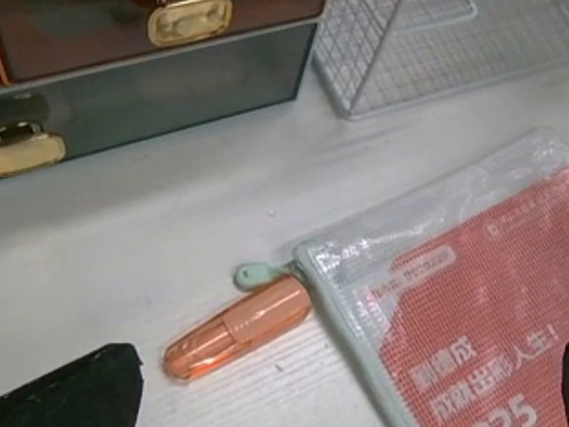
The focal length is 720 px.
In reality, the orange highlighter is 0.026 m wide.
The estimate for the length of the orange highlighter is 0.084 m.
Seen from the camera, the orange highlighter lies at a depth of 0.392 m.
